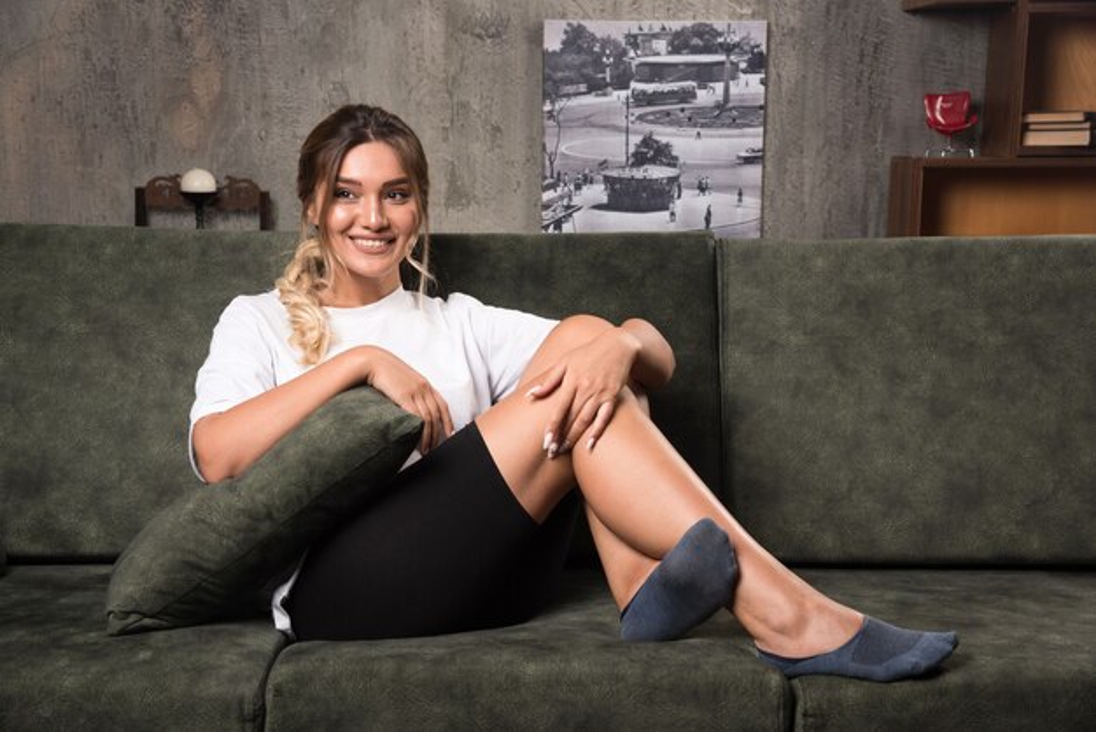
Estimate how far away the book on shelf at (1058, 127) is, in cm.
411.1
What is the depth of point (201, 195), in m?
4.27
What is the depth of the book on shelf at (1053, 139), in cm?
411.3
